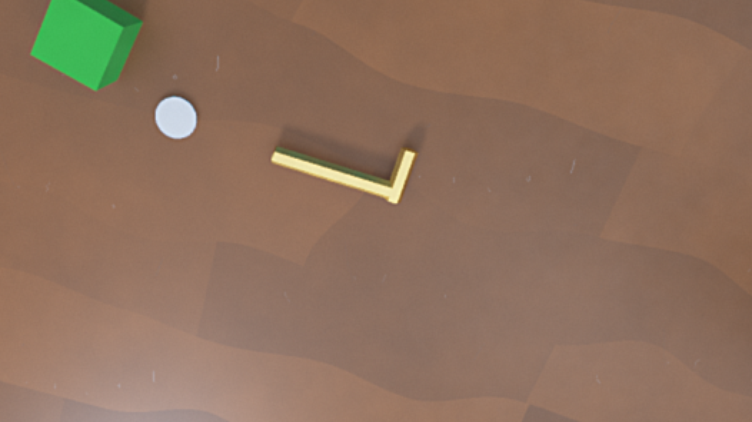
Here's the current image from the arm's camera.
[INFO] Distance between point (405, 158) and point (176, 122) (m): 0.118
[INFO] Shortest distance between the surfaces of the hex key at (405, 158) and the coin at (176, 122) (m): 0.042
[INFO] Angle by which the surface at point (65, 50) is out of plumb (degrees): 90
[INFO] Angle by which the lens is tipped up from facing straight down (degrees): 18
